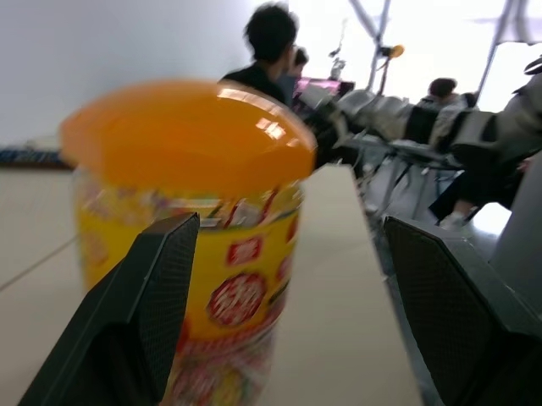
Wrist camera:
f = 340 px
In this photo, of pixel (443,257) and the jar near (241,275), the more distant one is the jar near (241,275).
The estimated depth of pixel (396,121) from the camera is 458 mm.
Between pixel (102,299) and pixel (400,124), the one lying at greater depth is pixel (400,124).
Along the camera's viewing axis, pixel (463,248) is 72 mm out.
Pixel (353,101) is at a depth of 489 mm.
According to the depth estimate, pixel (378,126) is 472 mm from the camera.
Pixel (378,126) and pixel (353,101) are 55 mm apart.
